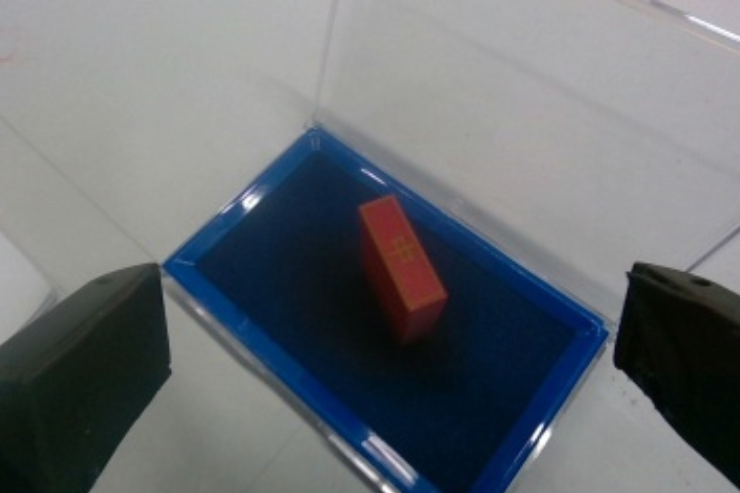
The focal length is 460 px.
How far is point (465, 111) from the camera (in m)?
0.21
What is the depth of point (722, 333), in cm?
6.7
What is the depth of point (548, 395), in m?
0.14
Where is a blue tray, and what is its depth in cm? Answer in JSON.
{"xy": [442, 406], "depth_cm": 14.0}
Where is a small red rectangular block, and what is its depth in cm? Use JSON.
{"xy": [400, 270], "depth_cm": 11.4}
